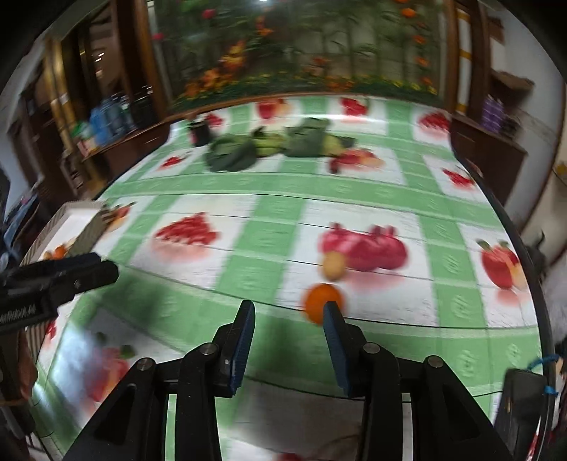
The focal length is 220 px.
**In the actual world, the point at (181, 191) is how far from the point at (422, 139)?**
I'd say 50.0 centimeters.

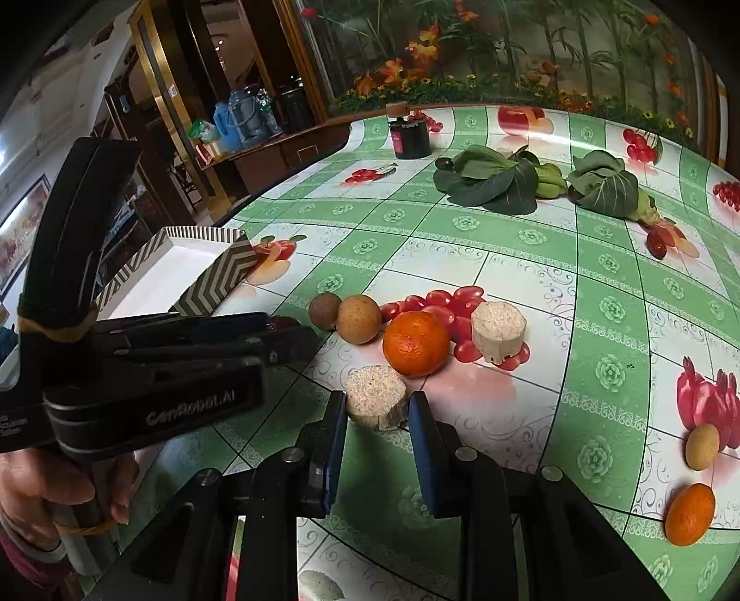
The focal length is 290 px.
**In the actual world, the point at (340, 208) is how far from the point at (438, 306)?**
I'd say 18.9 centimeters.

